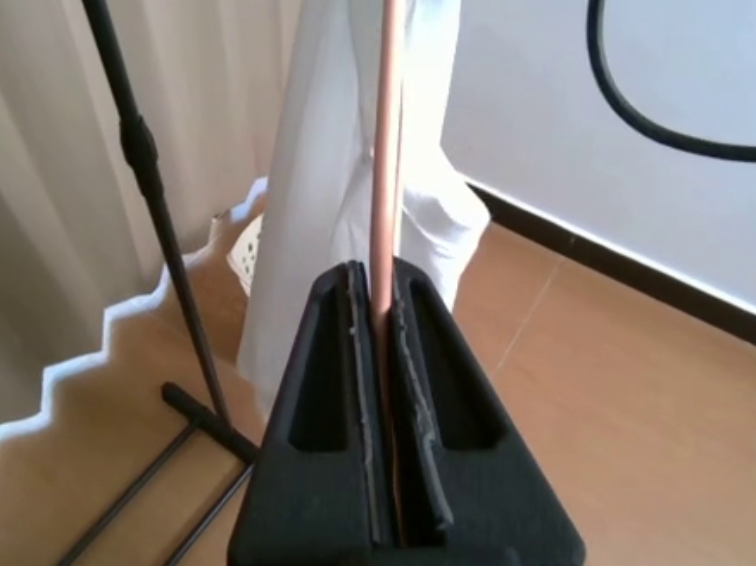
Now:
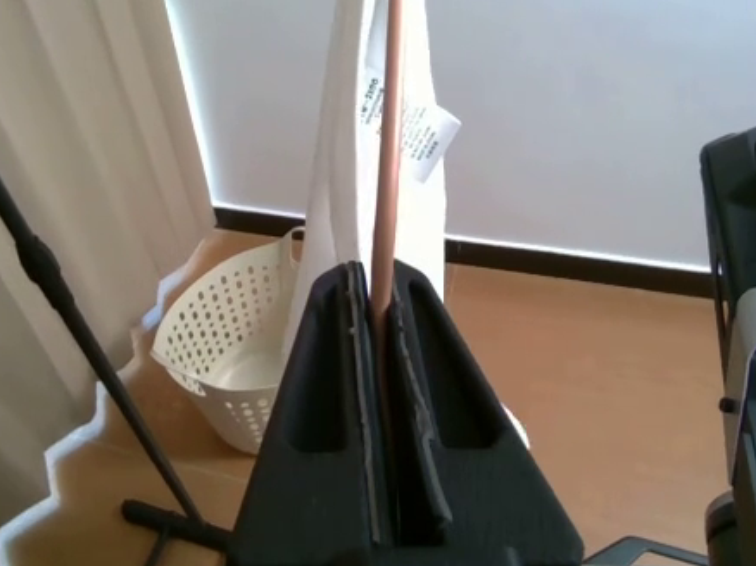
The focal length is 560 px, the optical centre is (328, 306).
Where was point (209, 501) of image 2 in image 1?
[240, 408]
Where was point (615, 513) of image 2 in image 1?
[632, 563]
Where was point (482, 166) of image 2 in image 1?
[628, 161]
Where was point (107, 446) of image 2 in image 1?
[161, 322]
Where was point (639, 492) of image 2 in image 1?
[666, 553]
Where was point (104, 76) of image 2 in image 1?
out of view
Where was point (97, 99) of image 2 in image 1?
out of view
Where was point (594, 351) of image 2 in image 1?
[674, 393]
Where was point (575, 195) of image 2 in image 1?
[721, 224]
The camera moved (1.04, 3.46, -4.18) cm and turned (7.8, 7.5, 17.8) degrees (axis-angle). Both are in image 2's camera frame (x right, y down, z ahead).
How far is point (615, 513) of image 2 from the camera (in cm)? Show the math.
Same point in image 1: (632, 563)
Lens distortion: small
Corrected for the turn = (632, 563) rotated by (-7.8, -7.5, -17.8) degrees = (632, 542)
Disparity in y = 542 - 513 = 29 px
Pixels from centre = 542 - 306 = 236 px
Depth = (focal length * move down - pixels from centre * move ahead) / disparity = (560 * 3.46 - 236 * (-4.18)) / 29 = (1937.6 - (-986.48)) / 29 = 2924.08 / 29 = 100.8 cm
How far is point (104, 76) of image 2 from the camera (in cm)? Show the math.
Same point in image 1: out of view, so can't triangulate
Depth by eye: about 108.1 cm
